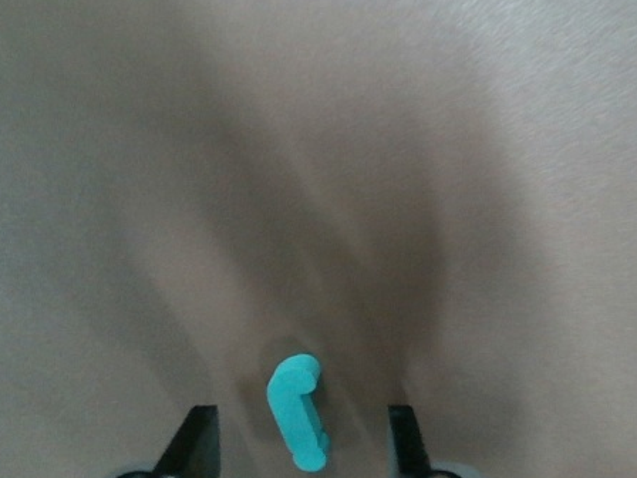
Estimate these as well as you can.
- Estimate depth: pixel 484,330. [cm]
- 14.4 centimetres
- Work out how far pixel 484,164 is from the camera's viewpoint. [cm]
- 13.2 centimetres
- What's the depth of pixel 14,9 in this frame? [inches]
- 5.5 inches
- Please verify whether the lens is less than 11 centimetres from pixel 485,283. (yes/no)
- no
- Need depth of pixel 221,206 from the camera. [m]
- 0.146 metres
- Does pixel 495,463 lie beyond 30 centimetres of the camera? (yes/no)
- no
